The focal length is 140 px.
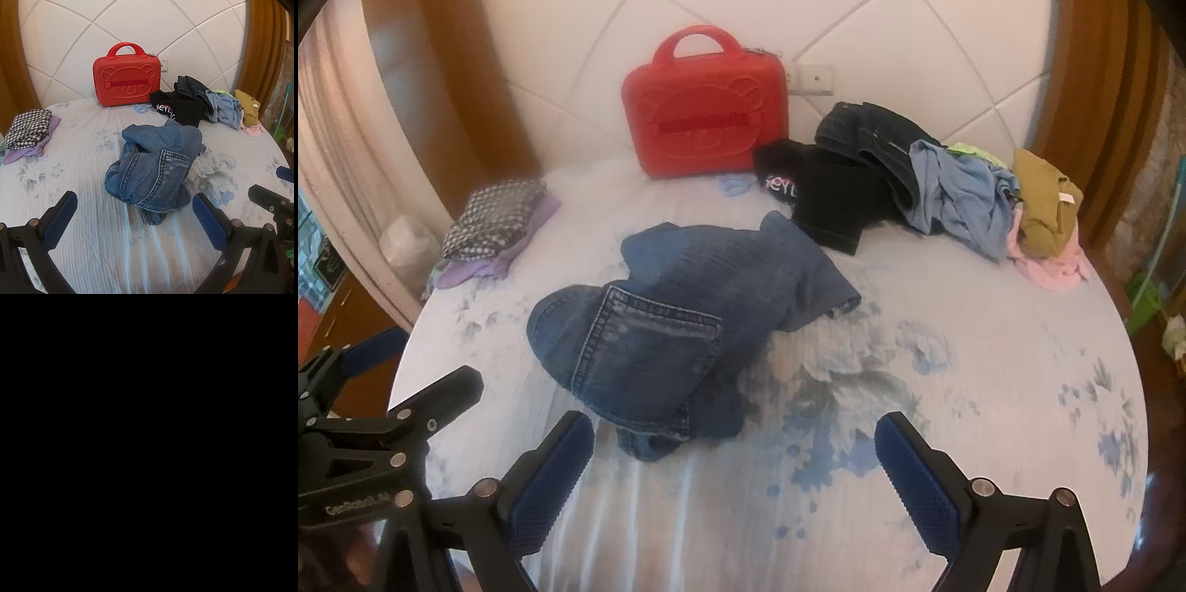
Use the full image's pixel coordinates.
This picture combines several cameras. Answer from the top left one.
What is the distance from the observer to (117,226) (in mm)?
297

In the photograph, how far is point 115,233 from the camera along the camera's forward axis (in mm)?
285

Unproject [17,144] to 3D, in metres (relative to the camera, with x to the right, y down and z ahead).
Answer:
(-0.513, -0.017, 0.378)

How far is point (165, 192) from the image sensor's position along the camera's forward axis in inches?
9.30

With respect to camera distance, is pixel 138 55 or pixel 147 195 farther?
pixel 138 55

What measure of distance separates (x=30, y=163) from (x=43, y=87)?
1.894 feet

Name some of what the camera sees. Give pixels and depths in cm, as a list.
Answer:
- red bear-faced case (126, 82): 55.1 cm
- round bed (79, 163): 41.3 cm

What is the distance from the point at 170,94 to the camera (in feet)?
2.003

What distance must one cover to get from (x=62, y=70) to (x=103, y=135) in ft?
1.835

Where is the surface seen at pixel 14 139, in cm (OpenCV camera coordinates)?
(-51.6, -3.6, 36.5)

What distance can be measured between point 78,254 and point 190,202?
32.6 cm

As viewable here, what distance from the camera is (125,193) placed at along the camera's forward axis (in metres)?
0.226

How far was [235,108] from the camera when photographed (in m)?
0.609

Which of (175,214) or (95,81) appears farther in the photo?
(95,81)

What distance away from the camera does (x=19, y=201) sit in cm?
28.5

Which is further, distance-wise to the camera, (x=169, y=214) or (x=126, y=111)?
(x=126, y=111)

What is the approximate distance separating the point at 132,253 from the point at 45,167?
0.389 meters

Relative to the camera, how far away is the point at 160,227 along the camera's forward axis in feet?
0.999
